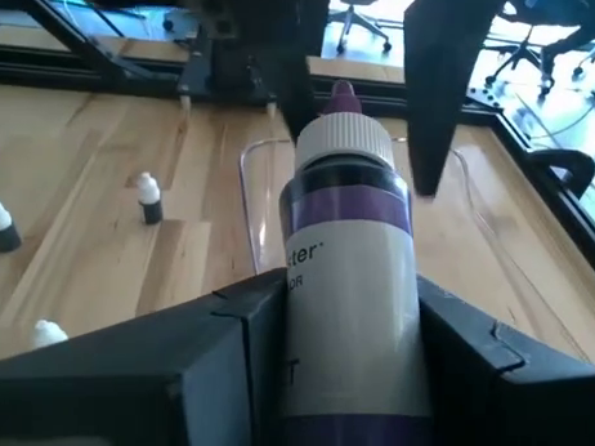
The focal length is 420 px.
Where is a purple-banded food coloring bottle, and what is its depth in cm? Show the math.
Location: (347, 227)
Opposite edges: (288, 265), (415, 264)
Apparent size = sqrt((415 - 288)^2 + (265 - 264)^2) = 127 px
Real size: about 2.7 cm
Distance = focal length * real size / apparent size = 420 * 2.7 / 127 = 8.9 cm
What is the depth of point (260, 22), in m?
0.123
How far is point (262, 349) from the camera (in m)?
0.071
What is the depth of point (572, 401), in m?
0.044
